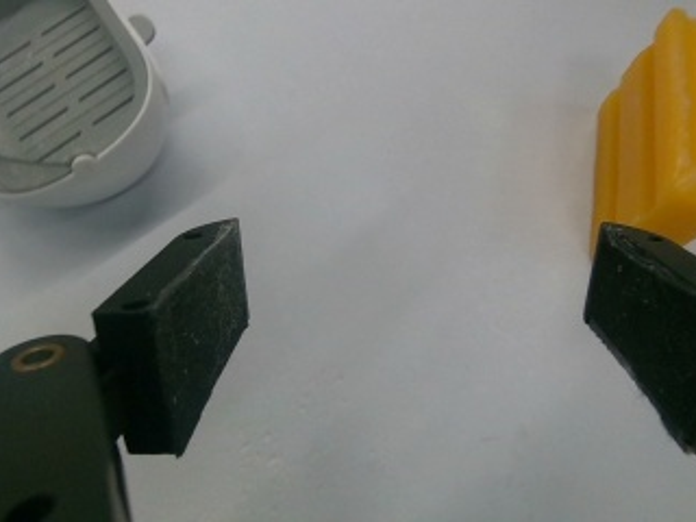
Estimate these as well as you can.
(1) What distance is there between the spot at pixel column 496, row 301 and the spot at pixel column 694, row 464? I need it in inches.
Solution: Looks like 4.3in.
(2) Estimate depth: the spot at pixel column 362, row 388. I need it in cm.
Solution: Roughly 20.3cm from the viewpoint.
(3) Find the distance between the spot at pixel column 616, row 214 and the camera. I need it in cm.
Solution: Estimated at 21.5cm.
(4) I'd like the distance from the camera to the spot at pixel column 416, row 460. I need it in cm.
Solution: Looks like 19.1cm.
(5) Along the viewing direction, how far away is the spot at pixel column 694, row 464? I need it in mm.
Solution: I'd say 190mm.
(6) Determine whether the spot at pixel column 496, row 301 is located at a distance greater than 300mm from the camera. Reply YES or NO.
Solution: NO
